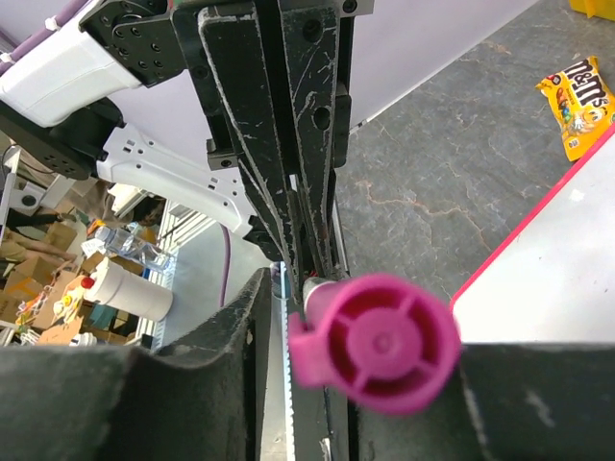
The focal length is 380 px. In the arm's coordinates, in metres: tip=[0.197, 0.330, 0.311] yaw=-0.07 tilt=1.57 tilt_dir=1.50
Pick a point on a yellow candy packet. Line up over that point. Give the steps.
Yellow candy packet: at (581, 103)
Spot straight below the gripper: (511, 416)
Offset right in the image ≈ 0.182 m
Offset up in the image ≈ 0.279 m
Image right, in the arm's axes = (cos(yaw), sin(yaw)) = (cos(-0.07), sin(-0.07)) = (0.998, -0.070)
Image up, in the arm's axes = (-sin(yaw), cos(yaw)) = (0.070, 0.998)
Move = offset right × image right + offset up × image up = 0.182 × (0.998, -0.070) + 0.279 × (0.070, 0.998) = (0.201, 0.266) m
Goal = tip + move = (0.197, 0.330) + (0.201, 0.266) = (0.398, 0.596) m
Distance to move = √(0.201² + 0.266²) = 0.333 m
Lined up before the move (within 0.02 m)? 0.333 ≥ 0.02, so no
